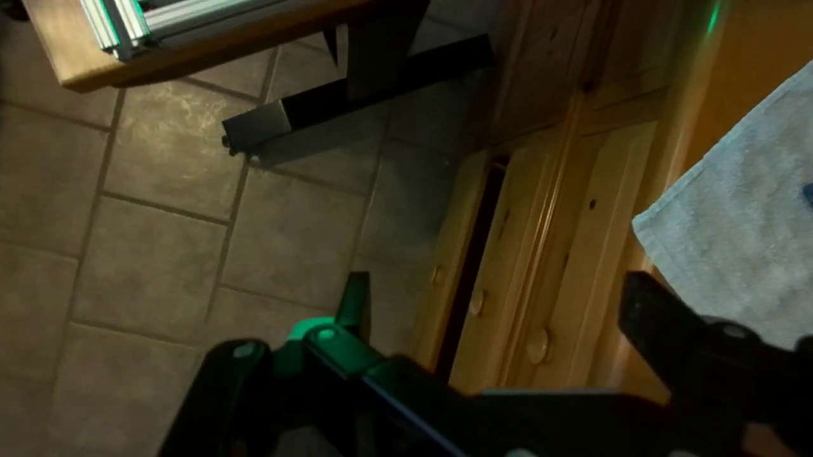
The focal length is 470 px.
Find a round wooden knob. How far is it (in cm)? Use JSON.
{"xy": [540, 340], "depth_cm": 55.1}
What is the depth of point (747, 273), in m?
0.359
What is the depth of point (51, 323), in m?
1.085
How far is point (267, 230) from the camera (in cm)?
114.1
